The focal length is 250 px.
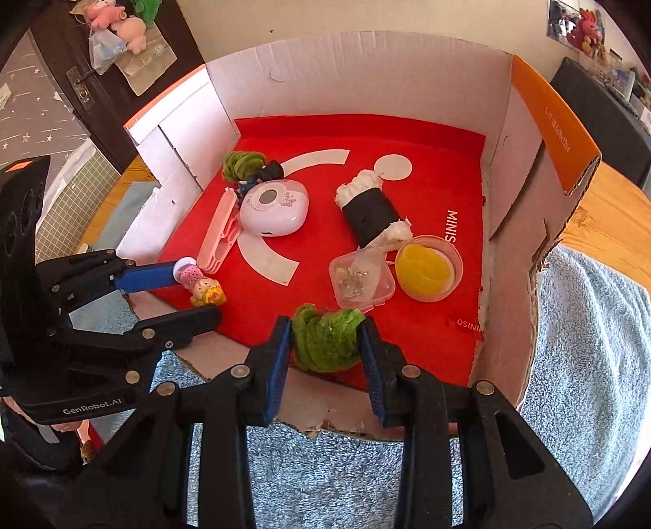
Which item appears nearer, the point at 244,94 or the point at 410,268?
the point at 410,268

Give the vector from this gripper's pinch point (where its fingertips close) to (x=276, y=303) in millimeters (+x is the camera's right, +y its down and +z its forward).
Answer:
(-31, -8, 28)

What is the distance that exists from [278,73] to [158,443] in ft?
0.85

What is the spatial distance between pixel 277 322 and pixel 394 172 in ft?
0.49

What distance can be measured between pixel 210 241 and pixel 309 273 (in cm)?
7.8

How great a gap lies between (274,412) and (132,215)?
0.32 m

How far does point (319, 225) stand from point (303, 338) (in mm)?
95

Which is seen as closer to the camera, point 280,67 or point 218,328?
point 218,328

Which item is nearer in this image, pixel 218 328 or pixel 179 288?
pixel 218 328

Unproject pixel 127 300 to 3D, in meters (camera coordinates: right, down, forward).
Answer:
(-0.140, 0.029, 0.137)

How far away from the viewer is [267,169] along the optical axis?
0.20m

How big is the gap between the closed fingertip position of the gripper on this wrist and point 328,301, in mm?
25

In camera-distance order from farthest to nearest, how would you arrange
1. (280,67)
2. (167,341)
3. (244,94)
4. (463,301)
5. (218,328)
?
1. (244,94)
2. (280,67)
3. (218,328)
4. (463,301)
5. (167,341)

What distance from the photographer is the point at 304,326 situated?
11.2 centimetres

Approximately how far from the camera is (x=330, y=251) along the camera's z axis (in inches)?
6.67

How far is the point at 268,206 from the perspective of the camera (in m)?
0.17

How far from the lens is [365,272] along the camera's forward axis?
0.14 m

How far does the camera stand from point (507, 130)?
12.8 cm

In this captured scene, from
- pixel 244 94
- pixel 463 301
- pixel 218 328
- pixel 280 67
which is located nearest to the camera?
pixel 463 301

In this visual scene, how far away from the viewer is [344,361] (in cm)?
10.8

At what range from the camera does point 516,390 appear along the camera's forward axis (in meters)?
0.07

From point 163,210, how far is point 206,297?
0.12 meters

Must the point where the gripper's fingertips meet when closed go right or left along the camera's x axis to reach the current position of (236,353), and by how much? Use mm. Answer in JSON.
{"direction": "left", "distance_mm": 52}

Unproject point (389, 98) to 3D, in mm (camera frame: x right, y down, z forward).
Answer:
(55, -134, 172)

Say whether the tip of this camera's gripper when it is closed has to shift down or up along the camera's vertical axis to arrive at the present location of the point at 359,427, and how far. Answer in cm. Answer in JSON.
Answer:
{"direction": "down", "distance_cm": 2.3}

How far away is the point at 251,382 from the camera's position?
7.4cm

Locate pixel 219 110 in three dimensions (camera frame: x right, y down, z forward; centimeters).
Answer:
(-11.5, -16.5, 22.3)
